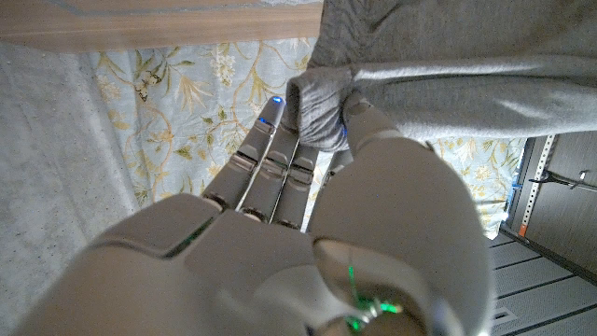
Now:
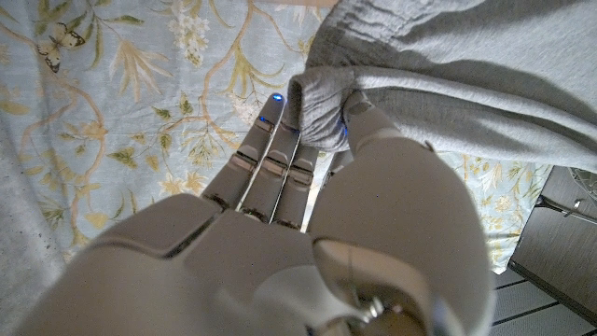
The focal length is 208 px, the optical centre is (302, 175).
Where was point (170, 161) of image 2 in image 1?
[213, 152]
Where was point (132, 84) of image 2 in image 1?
[188, 103]
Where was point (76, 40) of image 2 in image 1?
[156, 80]
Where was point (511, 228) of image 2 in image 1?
[495, 195]
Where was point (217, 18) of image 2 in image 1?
[240, 54]
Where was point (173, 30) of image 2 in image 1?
[212, 65]
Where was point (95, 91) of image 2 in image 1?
[166, 110]
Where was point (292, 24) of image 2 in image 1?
[289, 51]
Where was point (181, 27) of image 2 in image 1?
[217, 63]
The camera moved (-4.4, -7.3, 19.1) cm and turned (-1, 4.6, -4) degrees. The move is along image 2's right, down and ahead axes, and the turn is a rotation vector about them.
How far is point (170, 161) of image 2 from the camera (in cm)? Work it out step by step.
Same point in image 1: (213, 152)
Lens distortion: small
Corrected for the turn = (213, 152) rotated by (1, -4.6, 4) degrees = (194, 140)
Disparity in x = 194 - 170 = 24 px
Pixels from centre = 194 - 302 = -108 px
Depth = (focal length * move right - pixels from centre * move ahead) / disparity = (208 * (-4.4) - (-108) * 19.1) / 24 = (-915.2 - (-2062.8)) / 24 = 1147.6 / 24 = 47.8 cm
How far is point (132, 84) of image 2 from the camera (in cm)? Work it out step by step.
Same point in image 1: (188, 103)
Lens distortion: small, but non-square pixels can throw off triangulation
Depth by eye: about 41.7 cm
